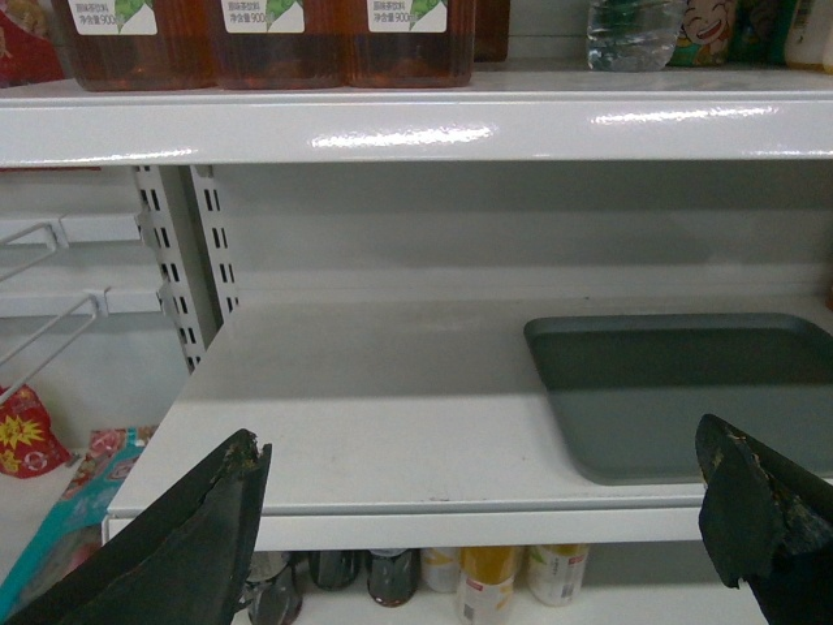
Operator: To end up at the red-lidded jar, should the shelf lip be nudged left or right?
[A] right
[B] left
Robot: B
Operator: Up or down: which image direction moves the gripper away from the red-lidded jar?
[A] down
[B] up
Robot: A
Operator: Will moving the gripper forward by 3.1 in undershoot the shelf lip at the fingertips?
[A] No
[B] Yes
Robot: B
